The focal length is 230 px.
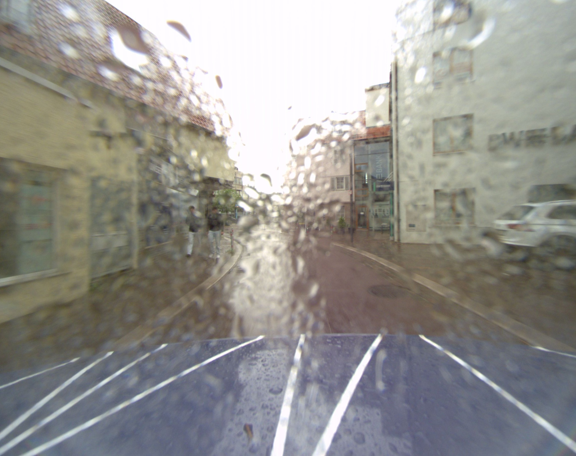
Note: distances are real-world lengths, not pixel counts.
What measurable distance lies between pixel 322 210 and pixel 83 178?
18.3 meters

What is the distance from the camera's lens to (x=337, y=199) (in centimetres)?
2092

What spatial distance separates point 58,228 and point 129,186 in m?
1.78

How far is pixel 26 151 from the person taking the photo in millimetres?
3766

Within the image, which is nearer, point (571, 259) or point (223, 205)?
point (571, 259)

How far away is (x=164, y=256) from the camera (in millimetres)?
7672

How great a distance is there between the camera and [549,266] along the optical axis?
4.99 metres

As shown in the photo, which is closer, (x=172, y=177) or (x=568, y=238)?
(x=568, y=238)

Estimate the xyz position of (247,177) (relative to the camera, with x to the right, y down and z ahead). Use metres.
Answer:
(-11.60, -14.90, 67.71)

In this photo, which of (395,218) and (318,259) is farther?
(395,218)

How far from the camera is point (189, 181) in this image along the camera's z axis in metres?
10.2

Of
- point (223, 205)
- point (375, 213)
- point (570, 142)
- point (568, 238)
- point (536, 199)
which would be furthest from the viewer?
point (223, 205)

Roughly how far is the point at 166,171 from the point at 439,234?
37.1 feet

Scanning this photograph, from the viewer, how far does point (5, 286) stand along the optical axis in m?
4.33

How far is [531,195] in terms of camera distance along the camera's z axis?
29.8 feet

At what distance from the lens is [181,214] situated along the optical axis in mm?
9215

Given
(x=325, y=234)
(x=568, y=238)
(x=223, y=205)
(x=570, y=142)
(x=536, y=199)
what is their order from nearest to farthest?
(x=568, y=238)
(x=570, y=142)
(x=536, y=199)
(x=325, y=234)
(x=223, y=205)

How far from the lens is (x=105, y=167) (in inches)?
225

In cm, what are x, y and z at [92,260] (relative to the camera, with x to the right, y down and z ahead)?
(-382, 62, 489)

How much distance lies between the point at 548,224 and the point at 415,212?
214 inches

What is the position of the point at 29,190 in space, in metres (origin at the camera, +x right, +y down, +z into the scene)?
(-4.14, -0.61, 4.02)

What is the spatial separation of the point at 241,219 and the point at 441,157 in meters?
46.5

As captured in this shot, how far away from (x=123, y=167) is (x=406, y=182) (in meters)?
10.7
